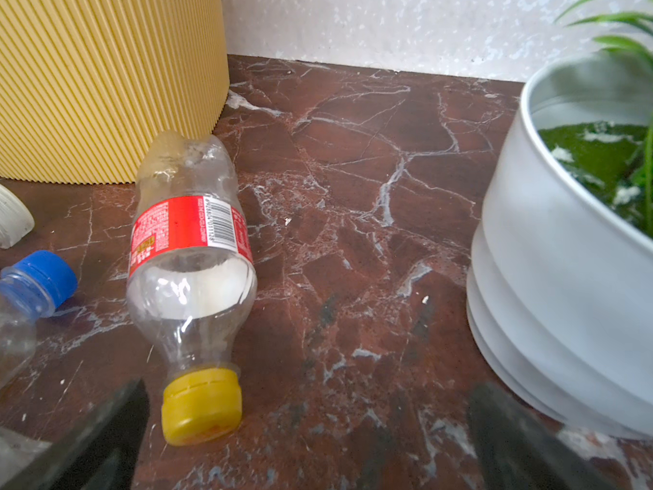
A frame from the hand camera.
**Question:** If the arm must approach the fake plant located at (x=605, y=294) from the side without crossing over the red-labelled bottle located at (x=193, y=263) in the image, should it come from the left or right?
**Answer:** right

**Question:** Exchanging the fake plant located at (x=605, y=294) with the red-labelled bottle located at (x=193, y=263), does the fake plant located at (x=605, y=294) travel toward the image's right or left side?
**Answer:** left

